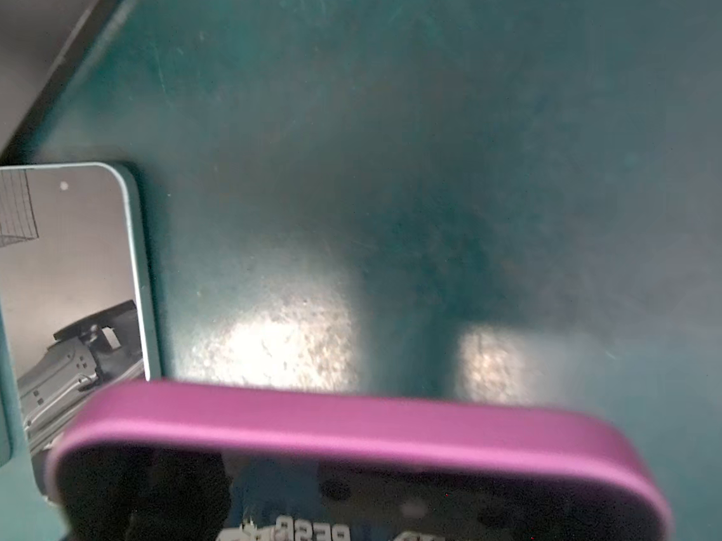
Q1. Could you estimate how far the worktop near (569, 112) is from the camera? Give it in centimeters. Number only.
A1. 13.3

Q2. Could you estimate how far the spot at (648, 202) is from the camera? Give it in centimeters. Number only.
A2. 13.6

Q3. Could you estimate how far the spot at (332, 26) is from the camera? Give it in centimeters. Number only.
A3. 13.8

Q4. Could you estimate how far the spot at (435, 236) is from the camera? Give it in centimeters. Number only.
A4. 15.1

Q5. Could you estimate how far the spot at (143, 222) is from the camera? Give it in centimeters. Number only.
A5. 17.0

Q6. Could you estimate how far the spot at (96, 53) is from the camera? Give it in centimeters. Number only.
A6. 15.5

